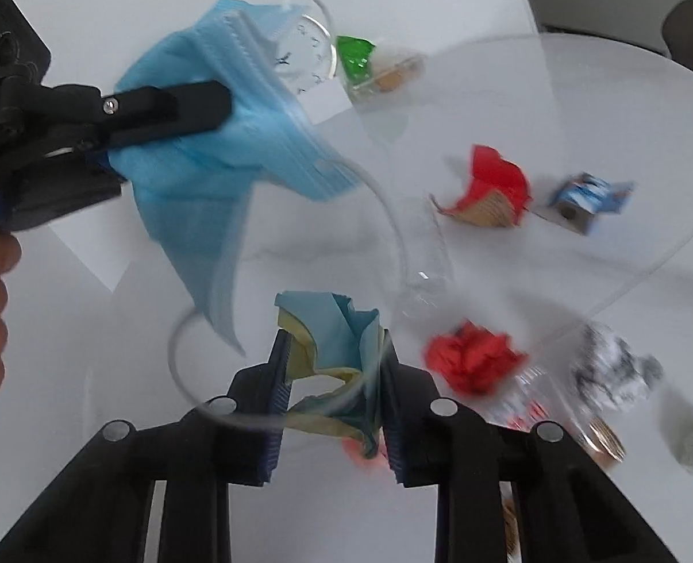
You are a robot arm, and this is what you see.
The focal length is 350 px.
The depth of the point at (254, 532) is 22 centimeters.
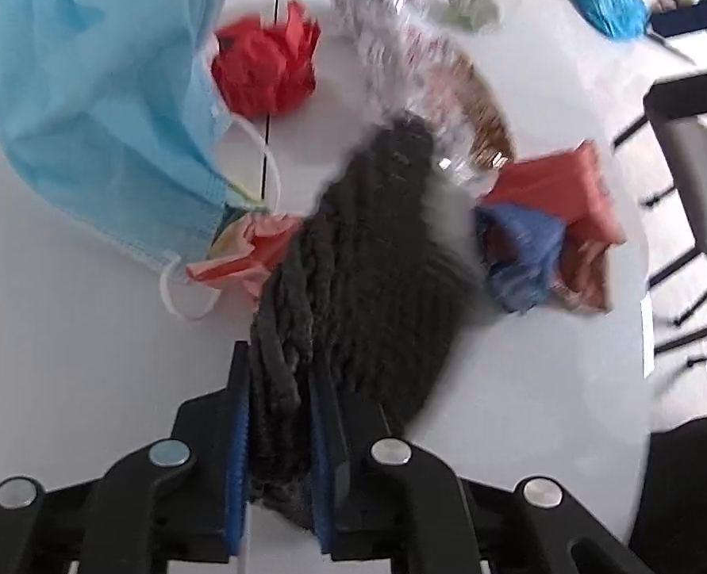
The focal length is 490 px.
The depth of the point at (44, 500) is 6 centimeters.
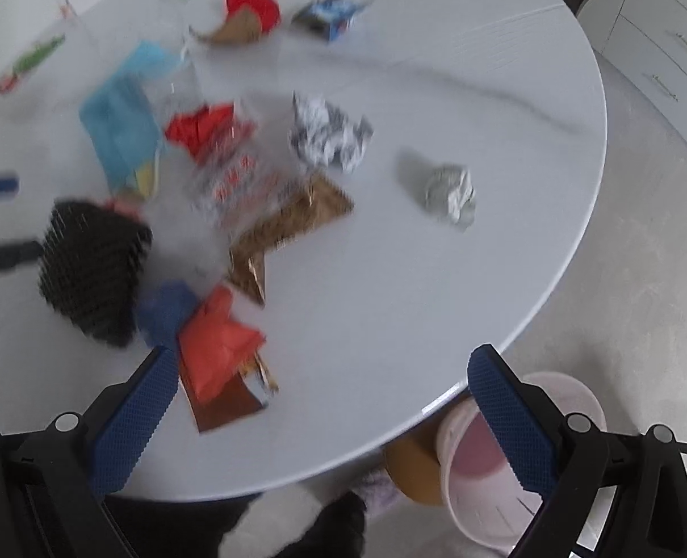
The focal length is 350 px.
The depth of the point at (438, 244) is 23 centimeters.
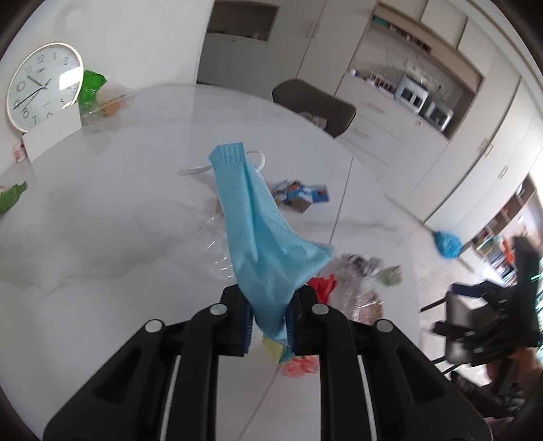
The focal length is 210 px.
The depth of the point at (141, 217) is 28 centimeters.
